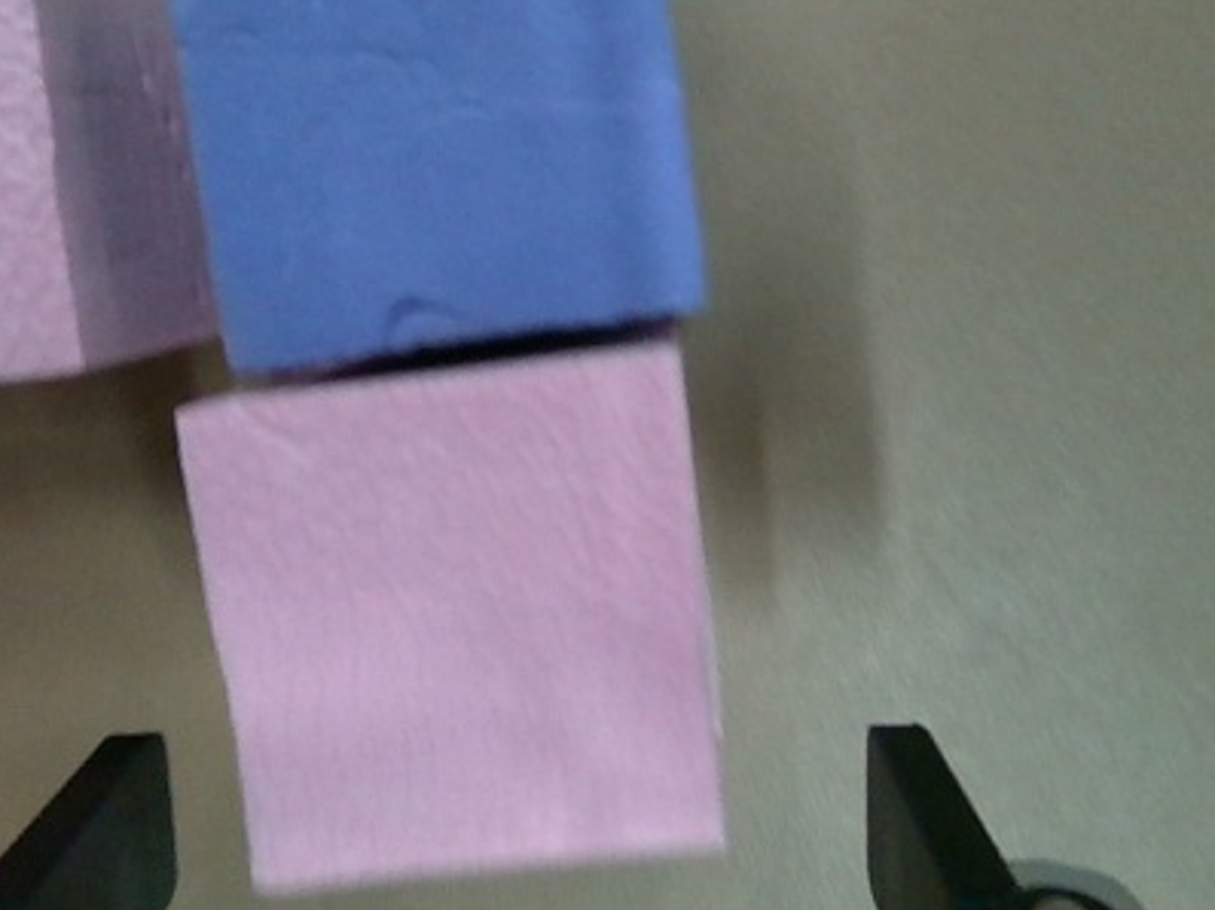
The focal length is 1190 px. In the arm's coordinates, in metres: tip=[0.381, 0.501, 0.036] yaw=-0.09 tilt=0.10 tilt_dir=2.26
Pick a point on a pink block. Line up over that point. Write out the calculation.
Pink block: pixel (456, 600)
Where the gripper would land: (521, 743)
Error right in the image ≈ -0.005 m
Error up in the image ≈ 0.028 m
Image right, in the arm's axes = (cos(yaw), sin(yaw)) = (cos(-0.09), sin(-0.09)) = (0.996, -0.090)
Image up, in the arm's axes = (-sin(yaw), cos(yaw)) = (0.090, 0.996)
Move = error right · image right + error up · image up = -0.005 · (0.996, -0.090) + 0.028 · (0.090, 0.996) = (-0.002, 0.028) m
New position = tip + move = (0.381, 0.501) + (-0.002, 0.028) = (0.379, 0.529) m
Length of the move = √((-0.002)² + 0.028²) = 0.028 m
Lined up before moving (within 0.02 m)? 0.028 ≥ 0.02, so no
